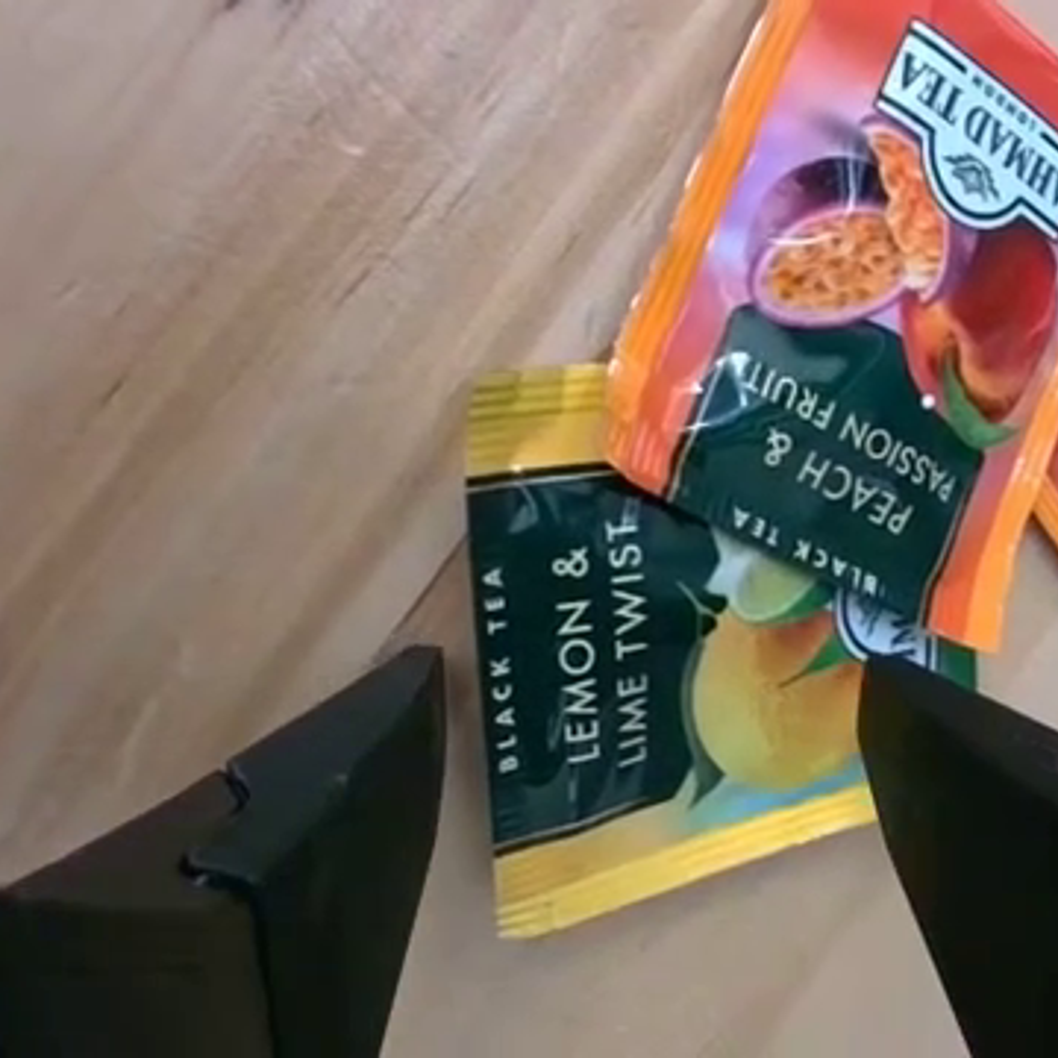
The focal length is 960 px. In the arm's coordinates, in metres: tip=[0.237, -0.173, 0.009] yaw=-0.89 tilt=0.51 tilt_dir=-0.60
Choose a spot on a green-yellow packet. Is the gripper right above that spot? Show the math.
Green-yellow packet: at (674, 650)
Spot straight below the gripper: (647, 686)
Error right in the image ≈ 0.005 m
Error up in the image ≈ 0.004 m
Image right, in the arm's axes = (cos(yaw), sin(yaw)) = (cos(-0.89), sin(-0.89)) = (0.629, -0.777)
Image up, in the arm's axes = (-sin(yaw), cos(yaw)) = (0.777, 0.629)
Move = error right * image right + error up * image up = 0.005 * (0.629, -0.777) + 0.004 * (0.777, 0.629) = (0.006, -0.001) m
Goal = tip + move = (0.237, -0.173) + (0.006, -0.001) = (0.243, -0.174) m
Distance to move = sqrt(0.006^2 + (-0.001)^2) = 0.006 m
Lined up (within 0.02 m)? 0.006 < 0.02, so yes
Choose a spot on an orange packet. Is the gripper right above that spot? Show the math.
Orange packet: at (927, 189)
Spot straight below the gripper: (647, 686)
Error right in the image ≈ 0.037 m
Error up in the image ≈ 0.059 m
Image right, in the arm's axes = (cos(yaw), sin(yaw)) = (cos(-0.89), sin(-0.89)) = (0.629, -0.777)
Image up, in the arm's axes = (-sin(yaw), cos(yaw)) = (0.777, 0.629)
Move = error right * image right + error up * image up = 0.037 * (0.629, -0.777) + 0.059 * (0.777, 0.629) = (0.069, 0.008) m
Goal = tip + move = (0.237, -0.173) + (0.069, 0.008) = (0.306, -0.165) m
Distance to move = sqrt(0.069^2 + 0.008^2) = 0.069 m
Lined up (within 0.02 m)? 0.069 >= 0.02, so no
